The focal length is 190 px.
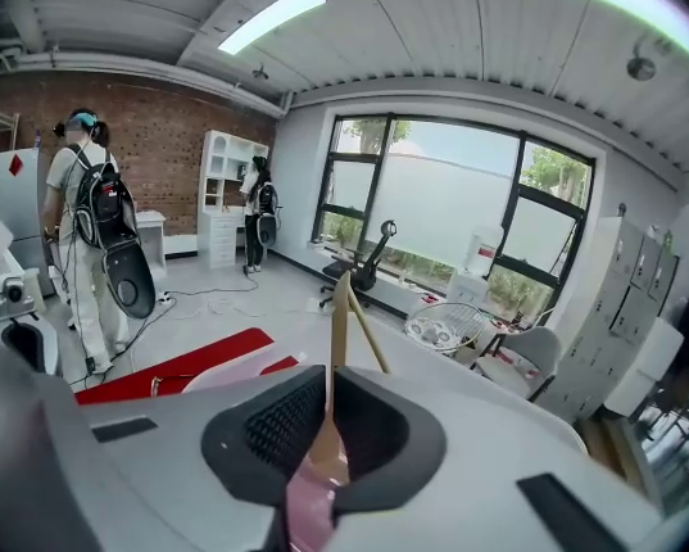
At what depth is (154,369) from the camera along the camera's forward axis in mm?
296

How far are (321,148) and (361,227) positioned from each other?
145.7cm

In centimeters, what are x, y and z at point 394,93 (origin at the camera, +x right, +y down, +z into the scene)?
(68.7, -230.2, 190.1)

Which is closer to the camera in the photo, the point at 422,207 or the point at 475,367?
the point at 475,367

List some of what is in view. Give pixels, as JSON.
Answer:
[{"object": "hanger", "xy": [338, 319]}]

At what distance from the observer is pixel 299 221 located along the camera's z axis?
126.59 inches

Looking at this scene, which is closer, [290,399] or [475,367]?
[290,399]

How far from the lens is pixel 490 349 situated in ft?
4.377

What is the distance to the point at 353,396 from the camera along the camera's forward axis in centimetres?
8.1

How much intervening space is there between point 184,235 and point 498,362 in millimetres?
4128

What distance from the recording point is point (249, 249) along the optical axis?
265.3 cm

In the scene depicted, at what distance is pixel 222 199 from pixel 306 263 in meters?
1.755

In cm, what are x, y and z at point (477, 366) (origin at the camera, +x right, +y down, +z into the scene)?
(102.1, 68.7, 128.4)

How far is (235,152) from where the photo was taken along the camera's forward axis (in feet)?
8.159

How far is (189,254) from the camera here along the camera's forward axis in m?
2.608

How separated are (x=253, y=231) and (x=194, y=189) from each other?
124.3 centimetres

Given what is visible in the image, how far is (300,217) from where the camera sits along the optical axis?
318.1 cm

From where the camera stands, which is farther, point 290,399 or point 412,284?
point 412,284
